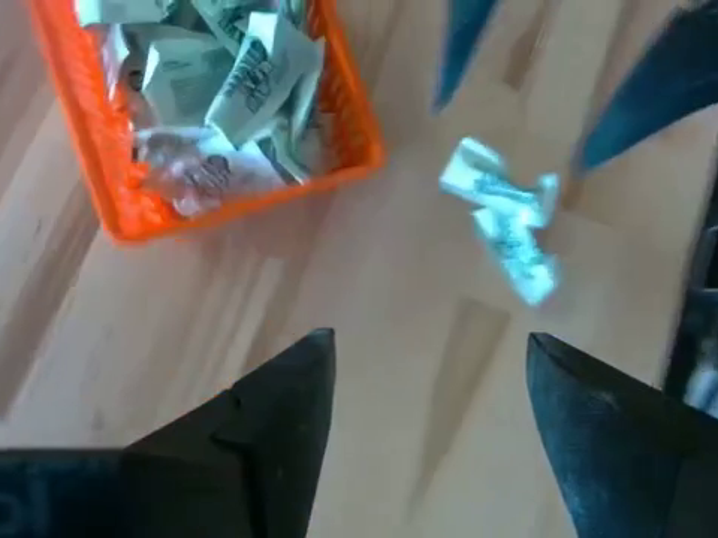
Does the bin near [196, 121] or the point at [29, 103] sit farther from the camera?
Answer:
The point at [29, 103] sits farther back.
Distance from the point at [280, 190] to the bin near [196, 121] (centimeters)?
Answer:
That's roughly 4.3 cm.
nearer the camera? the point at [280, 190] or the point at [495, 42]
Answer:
Looks like the point at [280, 190].
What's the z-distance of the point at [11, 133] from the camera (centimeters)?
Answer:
It's about 23.7 cm away.
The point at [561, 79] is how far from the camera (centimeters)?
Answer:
Its depth is about 27.7 cm.
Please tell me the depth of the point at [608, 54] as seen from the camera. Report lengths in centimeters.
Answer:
I'd say 28.2 cm.
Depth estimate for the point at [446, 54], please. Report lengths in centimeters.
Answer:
I'd say 17.9 cm.
